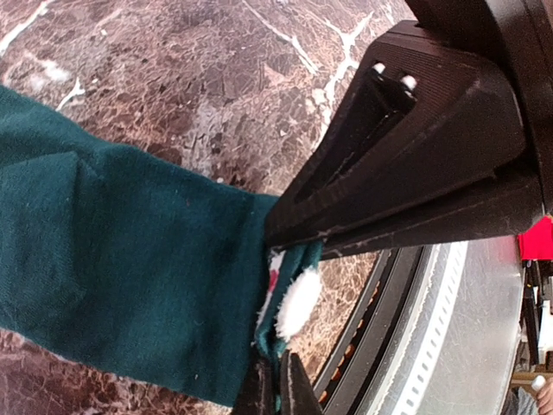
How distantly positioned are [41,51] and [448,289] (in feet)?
1.079

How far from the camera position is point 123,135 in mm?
109

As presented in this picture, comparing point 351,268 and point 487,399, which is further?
point 487,399

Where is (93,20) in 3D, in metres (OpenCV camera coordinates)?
(-0.085, -0.091, 0.105)

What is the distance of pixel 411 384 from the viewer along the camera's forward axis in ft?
0.599

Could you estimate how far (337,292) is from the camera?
15.8cm

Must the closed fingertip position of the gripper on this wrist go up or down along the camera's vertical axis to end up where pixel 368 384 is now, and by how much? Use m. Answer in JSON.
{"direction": "down", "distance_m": 0.062}

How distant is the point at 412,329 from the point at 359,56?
22.1 centimetres

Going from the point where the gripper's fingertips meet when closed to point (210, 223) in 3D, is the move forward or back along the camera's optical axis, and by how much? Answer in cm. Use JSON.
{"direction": "forward", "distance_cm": 2.7}

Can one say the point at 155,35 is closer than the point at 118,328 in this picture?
No

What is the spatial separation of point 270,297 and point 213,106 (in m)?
0.093

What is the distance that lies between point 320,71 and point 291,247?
14.5 centimetres

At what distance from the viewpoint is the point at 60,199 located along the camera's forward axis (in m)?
0.077

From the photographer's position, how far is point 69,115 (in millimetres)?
97

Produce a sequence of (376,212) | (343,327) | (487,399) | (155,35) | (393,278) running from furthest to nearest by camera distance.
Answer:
(487,399), (393,278), (343,327), (155,35), (376,212)

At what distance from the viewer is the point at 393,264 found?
0.193 m

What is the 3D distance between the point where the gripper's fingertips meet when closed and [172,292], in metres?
0.046

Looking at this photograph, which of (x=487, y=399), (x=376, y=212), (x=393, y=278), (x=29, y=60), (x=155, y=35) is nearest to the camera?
(x=376, y=212)

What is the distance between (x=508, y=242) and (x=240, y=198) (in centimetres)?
51.2

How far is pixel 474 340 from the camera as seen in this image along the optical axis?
26.2cm

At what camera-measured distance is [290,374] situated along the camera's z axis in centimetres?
7.2

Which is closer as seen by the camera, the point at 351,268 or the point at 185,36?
the point at 185,36

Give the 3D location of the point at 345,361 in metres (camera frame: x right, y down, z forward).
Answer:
(0.045, 0.092, 0.159)

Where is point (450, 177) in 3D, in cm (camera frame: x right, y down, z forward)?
(3.6, -0.6, 5.1)

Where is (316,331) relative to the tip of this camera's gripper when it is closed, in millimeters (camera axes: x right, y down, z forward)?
(23, 13, 56)

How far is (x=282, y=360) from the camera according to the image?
0.081m

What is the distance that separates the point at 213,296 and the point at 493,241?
41.1 centimetres
